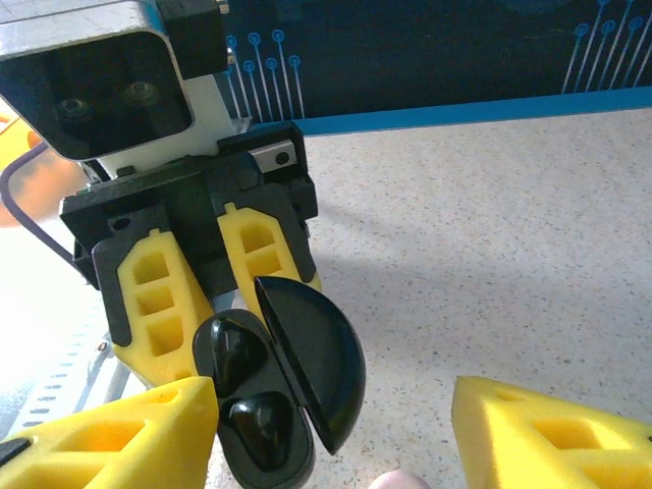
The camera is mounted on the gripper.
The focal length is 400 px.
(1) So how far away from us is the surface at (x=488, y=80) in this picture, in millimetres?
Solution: 640 millimetres or so.
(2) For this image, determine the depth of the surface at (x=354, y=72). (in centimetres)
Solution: The surface at (x=354, y=72) sits about 63.4 centimetres away.
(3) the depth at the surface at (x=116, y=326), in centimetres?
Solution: Close to 11.8 centimetres.
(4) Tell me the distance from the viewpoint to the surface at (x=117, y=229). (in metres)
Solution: Approximately 0.139 metres.
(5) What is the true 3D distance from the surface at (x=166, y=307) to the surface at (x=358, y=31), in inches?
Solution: Approximately 23.0 inches.
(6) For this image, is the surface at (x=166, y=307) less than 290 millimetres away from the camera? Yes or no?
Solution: Yes
